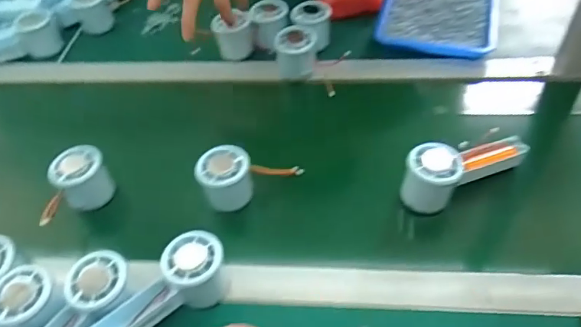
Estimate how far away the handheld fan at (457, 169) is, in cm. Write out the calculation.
Endpoints: (402, 203), (516, 135)
Physical size ≈ 15.0 cm
Size in the image = sqrt((516 - 402)^2 + (203 - 135)^2) = 133 px
Focal length ≈ 470 px
Depth = focal length * physical size / size in the image = 470 * 15.0 / 133 = 53.0 cm
